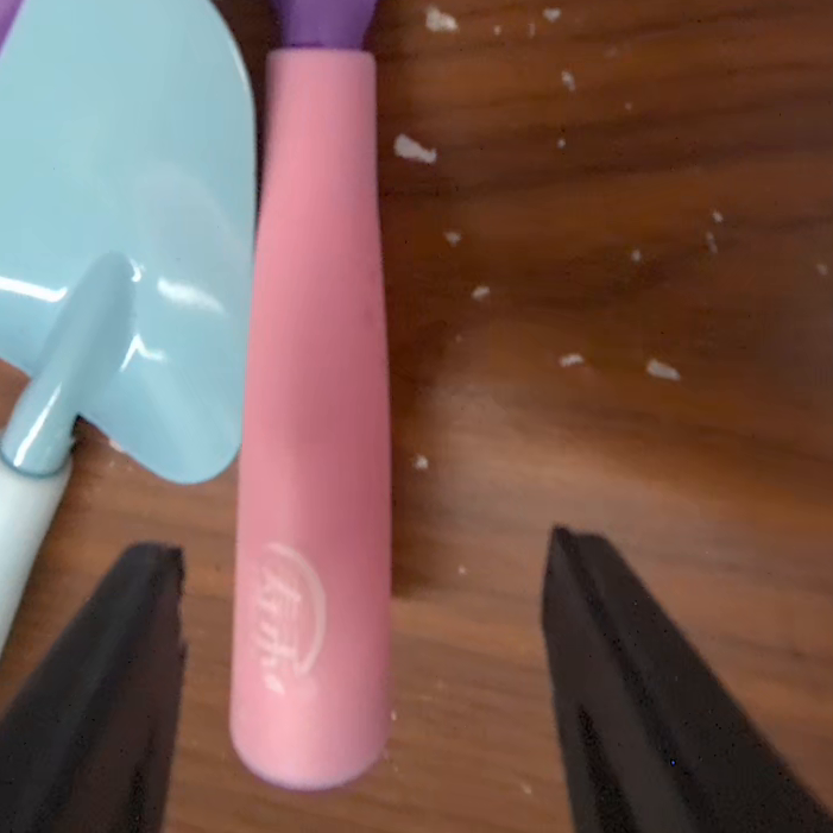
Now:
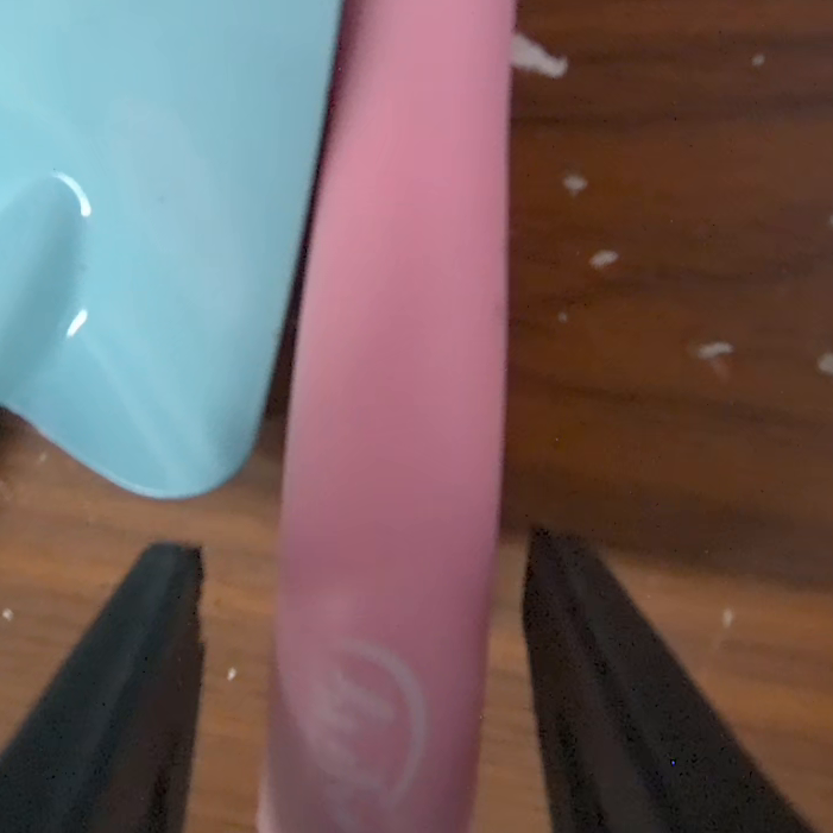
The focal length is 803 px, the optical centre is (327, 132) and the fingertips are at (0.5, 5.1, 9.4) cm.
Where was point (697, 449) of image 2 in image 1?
[572, 441]
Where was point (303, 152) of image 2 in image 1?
[247, 226]
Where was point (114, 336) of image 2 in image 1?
[152, 363]
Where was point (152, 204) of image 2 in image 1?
[171, 265]
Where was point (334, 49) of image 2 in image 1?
[257, 156]
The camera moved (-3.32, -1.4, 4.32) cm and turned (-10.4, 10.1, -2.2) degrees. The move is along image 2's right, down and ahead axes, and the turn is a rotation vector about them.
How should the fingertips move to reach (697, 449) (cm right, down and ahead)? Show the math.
In image 1: (572, 441)
Lens distortion: small
Corrected for the turn = (572, 441) rotated by (10.4, -10.1, 2.2) degrees = (407, 281)
Disparity in x = 407 - 697 = -290 px
Pixels from centre = 407 - 327 = 80 px
Depth = (focal length * move right - pixels from centre * move ahead) / disparity = (803 * (-3.32) - 80 * 4.32) / (-290) = (-2665.96 - 345.6) / (-290) = -3011.56 / (-290) = 10.4 cm
Right of the camera ~ 4.8 cm
Down from the camera ~ 3.8 cm
From the fingertips = (right, down, depth) - fingertips = (4.8, 3.8, 10.4) - (0.5, 5.1, 9.4) = (4.3, -1.3, 1.0) cm
Would the fingertips close on that exact spot? maybe
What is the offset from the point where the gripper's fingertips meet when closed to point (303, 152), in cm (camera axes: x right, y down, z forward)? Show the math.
In image 1: (247, 226)
Lens distortion: small
Corrected for the turn = (247, 226) rotated by (10.4, -10.1, 2.2) degrees = (99, 74)
Disparity in x = 99 - 303 = -204 px
Pixels from centre = 99 - 327 = -228 px
Depth = (focal length * move right - pixels from centre * move ahead) / disparity = (803 * (-3.32) - (-228) * 4.32) / (-204) = (-2665.96 - (-984.96)) / (-204) = -1681 / (-204) = 8.2 cm
Right of the camera = (x - centre x) * depth / focal length = (303 - 327) * 8.2 / 803 = -0.2 cm
Down from the camera = (y - centre y) * depth / focal length = (152 - 132) * 8.2 / 803 = 0.2 cm
From the fingertips = (right, down, depth) - fingertips = (-0.2, 0.2, 8.2) - (0.5, 5.1, 9.4) = (-0.7, -4.9, -1.2) cm
Would the fingertips close on that exact spot? no
